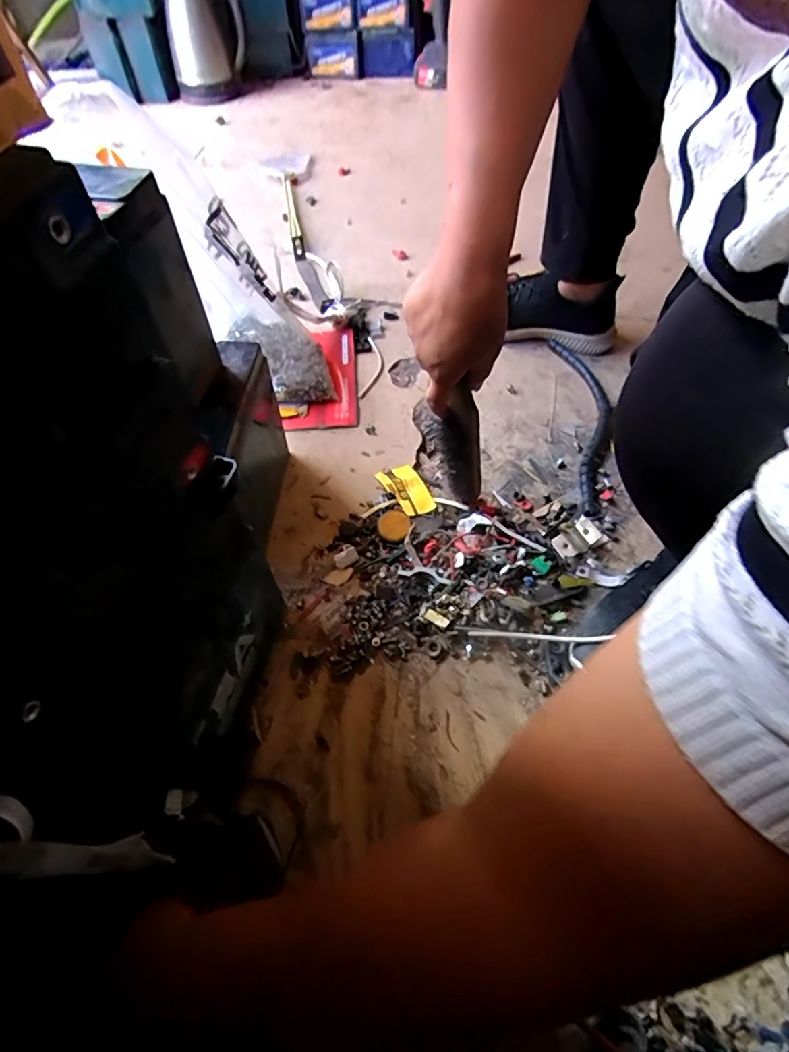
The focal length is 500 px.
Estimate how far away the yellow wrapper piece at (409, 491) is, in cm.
61.6
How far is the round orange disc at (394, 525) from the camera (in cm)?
57.2
